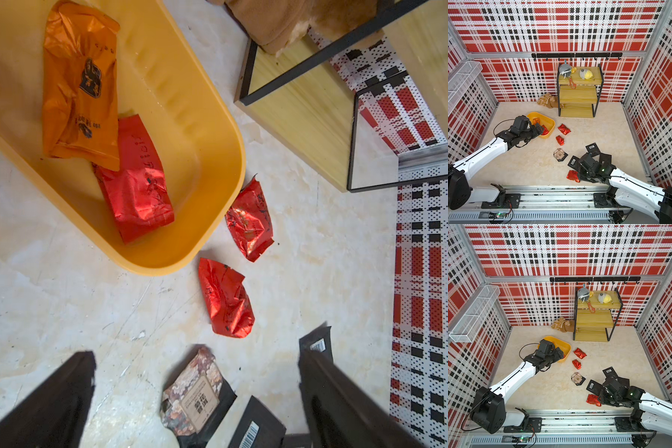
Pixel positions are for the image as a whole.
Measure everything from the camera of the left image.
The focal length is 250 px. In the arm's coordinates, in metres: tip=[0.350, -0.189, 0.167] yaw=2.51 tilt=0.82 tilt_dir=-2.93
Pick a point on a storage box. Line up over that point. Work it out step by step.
Storage box: at (233, 170)
Going straight down, the gripper lands at: (91, 300)
Gap right in the image ~ 0.114 m
Gap up in the image ~ 0.114 m
Image right, in the arm's axes = (cos(yaw), sin(yaw)) = (cos(2.51), sin(2.51)) = (-0.807, 0.590)
Image up, in the arm's axes = (-sin(yaw), cos(yaw)) = (-0.590, -0.807)
Move = gap right * image right + gap up * image up = 0.114 * (-0.807, 0.590) + 0.114 * (-0.590, -0.807) = (-0.159, -0.025) m
Goal = tip + move = (0.350, -0.189) + (-0.159, -0.025) = (0.191, -0.214) m
Length of the move = sqrt((-0.159)**2 + (-0.025)**2) = 0.161 m
Lined up already (within 0.02 m)? 0.161 >= 0.02, so no
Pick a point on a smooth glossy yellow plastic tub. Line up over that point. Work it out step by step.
Smooth glossy yellow plastic tub: at (174, 116)
Going straight down, the gripper lands at: (91, 300)
Gap right in the image ~ 0.073 m
Gap up in the image ~ 0.173 m
Image right, in the arm's axes = (cos(yaw), sin(yaw)) = (cos(2.51), sin(2.51)) = (-0.807, 0.590)
Image up, in the arm's axes = (-sin(yaw), cos(yaw)) = (-0.590, -0.807)
Move = gap right * image right + gap up * image up = 0.073 * (-0.807, 0.590) + 0.173 * (-0.590, -0.807) = (-0.161, -0.097) m
Goal = tip + move = (0.350, -0.189) + (-0.161, -0.097) = (0.189, -0.286) m
Length of the move = sqrt((-0.161)**2 + (-0.097)**2) = 0.188 m
Lined up already (within 0.02 m)? 0.188 >= 0.02, so no
